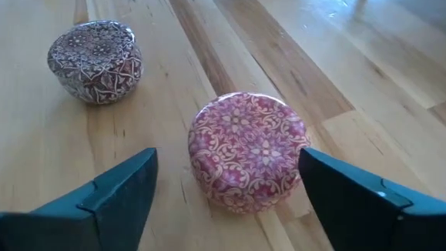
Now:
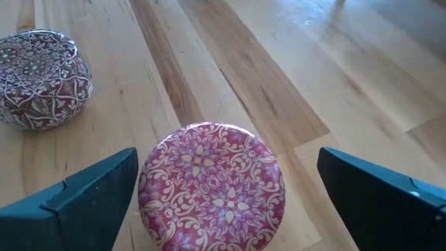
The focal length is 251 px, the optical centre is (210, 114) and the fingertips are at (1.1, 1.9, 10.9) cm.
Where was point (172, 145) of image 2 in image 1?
[213, 109]
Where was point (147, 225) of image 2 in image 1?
[199, 169]
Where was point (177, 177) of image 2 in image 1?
[220, 132]
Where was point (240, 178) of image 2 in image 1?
[272, 133]
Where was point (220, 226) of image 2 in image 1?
[259, 168]
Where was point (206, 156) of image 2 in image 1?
[242, 117]
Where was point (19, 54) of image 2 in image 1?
[88, 39]
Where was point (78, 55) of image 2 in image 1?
[134, 40]
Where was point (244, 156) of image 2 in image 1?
[274, 117]
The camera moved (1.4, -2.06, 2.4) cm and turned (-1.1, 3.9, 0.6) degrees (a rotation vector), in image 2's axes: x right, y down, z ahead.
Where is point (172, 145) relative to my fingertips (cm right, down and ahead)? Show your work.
In image 1: (213, 109)
Lens distortion: small
Without the rotation = (213, 109) rotated by (1.1, -3.9, -0.6) degrees = (196, 104)
Shift in y = 104 − 145 = -41 px
Pixels from centre = 104 − 114 = -10 px
Depth = (focal length × move down − pixels from centre × move ahead) ÷ shift = (251 × (-2.06) − (-10) × 2.4) ÷ (-41) = (-517.06 − (-24)) ÷ (-41) = -493.06 ÷ (-41) = 12.0 cm
Right of the camera = (x − centre x) × depth ÷ focal length = (172 − 210) × 12.0 ÷ 251 = -1.8 cm
Down from the camera = (y − centre y) × depth ÷ focal length = (145 − 114) × 12.0 ÷ 251 = 1.5 cm
Offset = (right, down, depth) − fingertips = (-1.8, 1.5, 12.0) − (1.1, 1.9, 10.9) = (-2.9, -0.4, 1.1) cm
Is that point where the fingertips would close? maybe
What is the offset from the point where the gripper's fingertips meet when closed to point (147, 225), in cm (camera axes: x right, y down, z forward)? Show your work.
In image 1: (199, 169)
Lens distortion: small
Without the rotation = (199, 169) rotated by (1.1, -3.9, -0.6) degrees = (182, 164)
Shift in y = 164 − 225 = -61 px
Pixels from centre = 164 − 114 = 50 px
Depth = (focal length × move down − pixels from centre × move ahead) ÷ shift = (251 × (-2.06) − 50 × 2.4) ÷ (-61) = (-517.06 − 120) ÷ (-61) = -637.06 ÷ (-61) = 10.4 cm
Right of the camera = (x − centre x) × depth ÷ focal length = (147 − 210) × 10.4 ÷ 251 = -2.6 cm
Down from the camera = (y − centre y) × depth ÷ focal length = (225 − 114) × 10.4 ÷ 251 = 4.6 cm
Offset = (right, down, depth) − fingertips = (-2.6, 4.6, 10.4) − (1.1, 1.9, 10.9) = (-3.7, 2.7, -0.5) cm
Is that point where the fingertips would close? no
